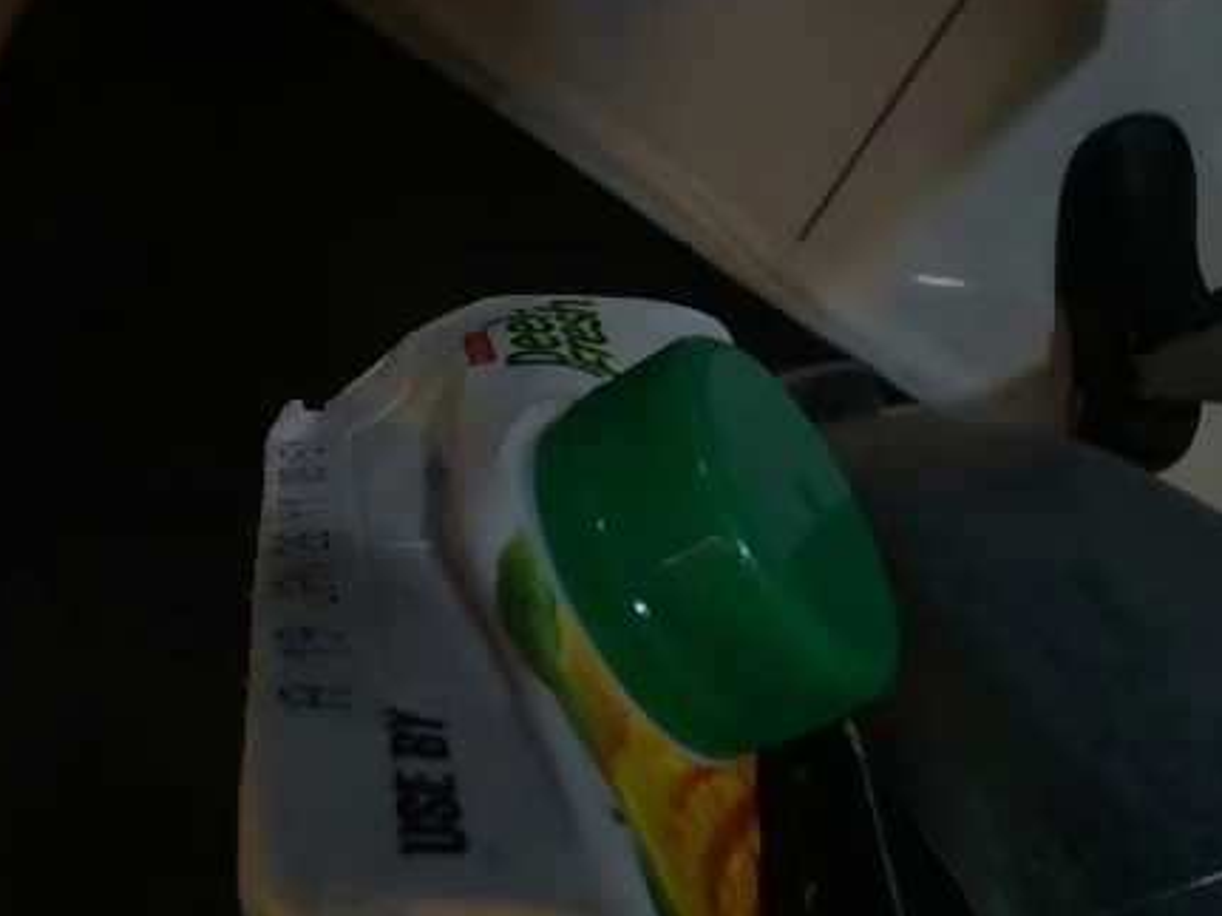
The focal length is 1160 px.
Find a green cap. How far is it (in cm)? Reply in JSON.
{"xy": [710, 545], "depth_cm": 6.4}
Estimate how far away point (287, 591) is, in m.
0.07
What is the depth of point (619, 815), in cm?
6.5
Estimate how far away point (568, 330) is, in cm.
10.8
